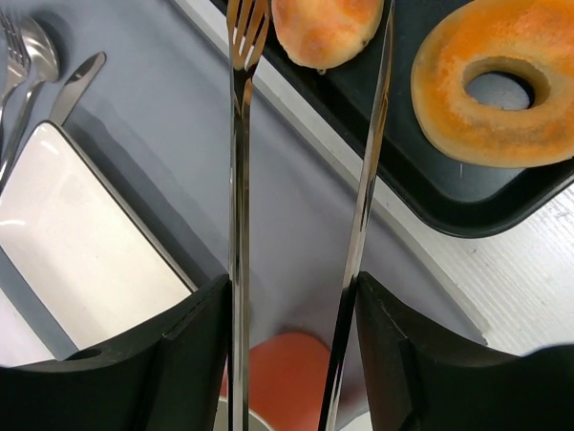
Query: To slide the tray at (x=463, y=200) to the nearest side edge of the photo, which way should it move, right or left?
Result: Right
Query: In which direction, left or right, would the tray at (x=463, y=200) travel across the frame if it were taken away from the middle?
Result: Right
